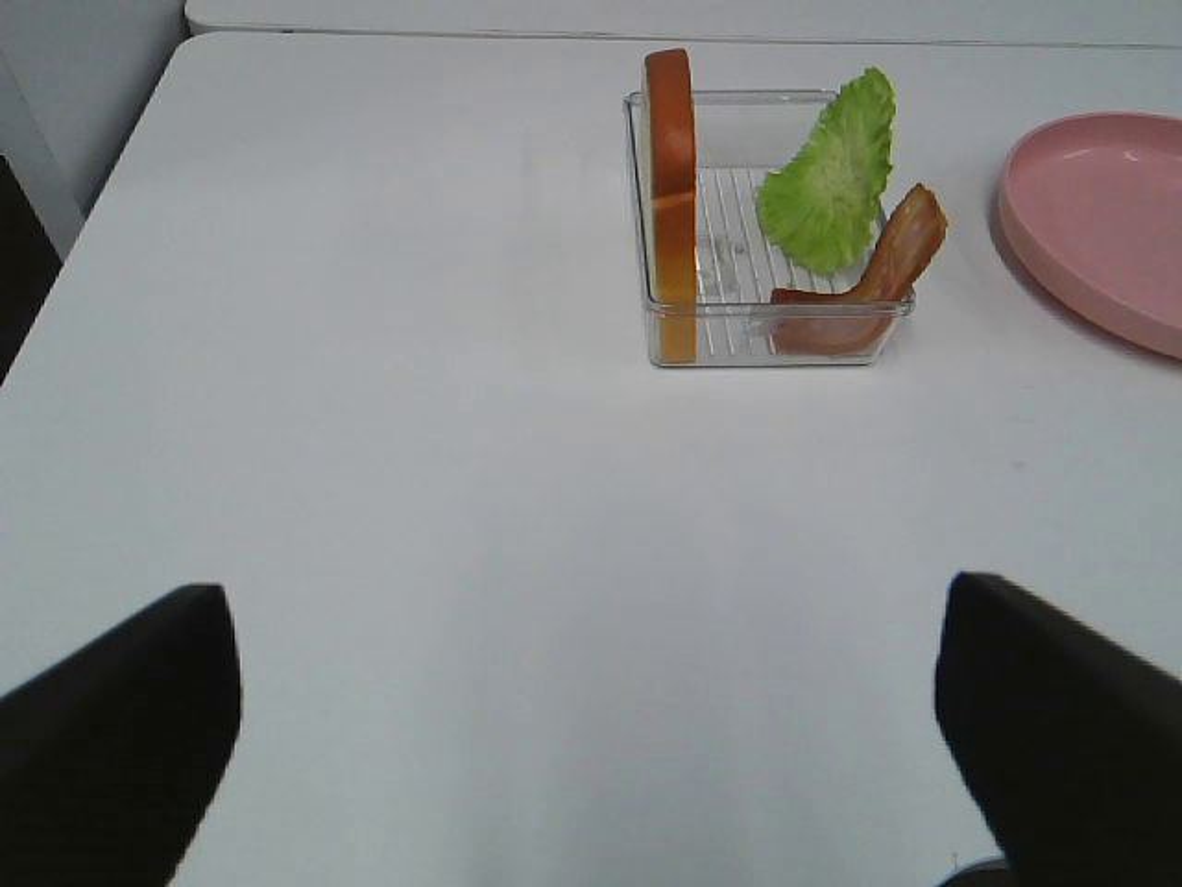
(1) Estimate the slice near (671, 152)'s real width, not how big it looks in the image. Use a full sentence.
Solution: The slice near (671, 152) is roughly 2.1 cm across.
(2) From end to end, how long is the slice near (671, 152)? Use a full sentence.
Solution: The actual length of the slice near (671, 152) is close to 15.1 cm.
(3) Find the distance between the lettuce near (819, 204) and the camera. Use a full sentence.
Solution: Along the camera's viewing axis, the lettuce near (819, 204) is 54.4 cm out.
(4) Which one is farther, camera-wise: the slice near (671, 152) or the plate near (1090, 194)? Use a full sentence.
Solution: Ranking the slice near (671, 152) and the plate near (1090, 194) by depth, the farther comes out as the plate.
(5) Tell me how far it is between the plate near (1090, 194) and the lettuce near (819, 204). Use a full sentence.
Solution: The plate near (1090, 194) and the lettuce near (819, 204) are 18.0 cm apart.
